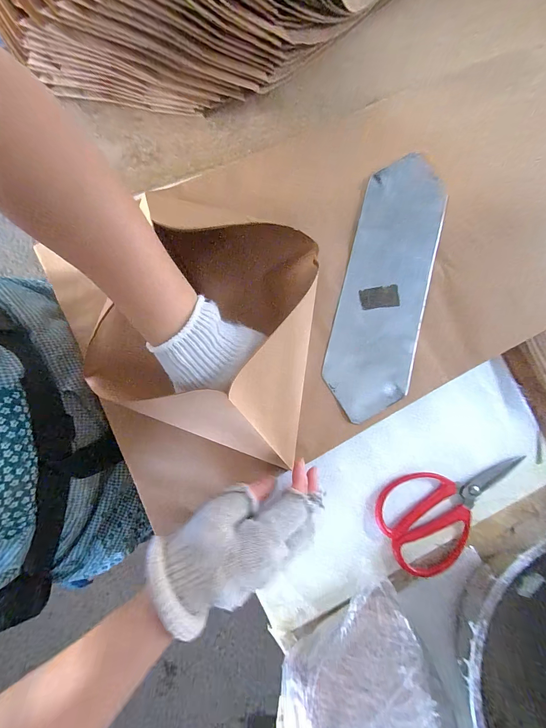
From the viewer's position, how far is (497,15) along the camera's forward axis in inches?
18.13

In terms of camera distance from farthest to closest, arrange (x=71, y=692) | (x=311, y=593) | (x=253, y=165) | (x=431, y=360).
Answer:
(x=253, y=165) → (x=431, y=360) → (x=311, y=593) → (x=71, y=692)

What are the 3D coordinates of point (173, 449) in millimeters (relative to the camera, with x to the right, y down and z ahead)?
(-107, 92, 326)

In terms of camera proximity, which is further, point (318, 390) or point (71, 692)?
point (318, 390)

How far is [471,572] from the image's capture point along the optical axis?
319 millimetres

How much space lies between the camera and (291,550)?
0.25 meters

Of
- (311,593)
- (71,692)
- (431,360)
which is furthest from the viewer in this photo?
(431,360)

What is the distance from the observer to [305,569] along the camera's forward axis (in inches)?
12.50

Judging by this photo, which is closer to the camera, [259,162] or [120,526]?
[120,526]

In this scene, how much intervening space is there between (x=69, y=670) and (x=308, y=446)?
0.25m

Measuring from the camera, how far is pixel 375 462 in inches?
13.38

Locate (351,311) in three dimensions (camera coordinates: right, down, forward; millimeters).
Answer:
(92, -61, 355)

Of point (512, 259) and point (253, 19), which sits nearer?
point (253, 19)

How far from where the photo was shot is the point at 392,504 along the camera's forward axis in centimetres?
33.1

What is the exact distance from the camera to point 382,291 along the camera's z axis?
36.3 cm

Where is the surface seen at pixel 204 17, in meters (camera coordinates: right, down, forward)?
(-0.073, -0.368, 0.320)

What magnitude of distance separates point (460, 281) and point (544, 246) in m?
0.12

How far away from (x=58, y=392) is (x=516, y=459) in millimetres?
509

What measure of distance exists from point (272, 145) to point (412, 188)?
0.20 meters

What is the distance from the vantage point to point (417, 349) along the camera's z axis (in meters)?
0.36

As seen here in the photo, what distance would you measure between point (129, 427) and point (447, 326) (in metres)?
0.38

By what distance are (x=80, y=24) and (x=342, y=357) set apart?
17.43 inches

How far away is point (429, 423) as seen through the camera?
1.140 ft
